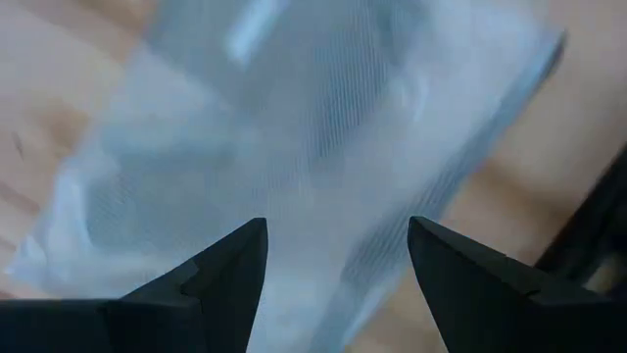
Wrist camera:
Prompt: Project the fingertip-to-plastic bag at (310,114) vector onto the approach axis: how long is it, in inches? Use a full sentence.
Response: The approach depth from the fingertips to the plastic bag is about 5.3 inches.

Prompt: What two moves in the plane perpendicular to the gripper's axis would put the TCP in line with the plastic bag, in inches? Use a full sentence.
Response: Relative to where the gripper currently aims, the plastic bag lies 0.5 inches left and 0.7 inches up.

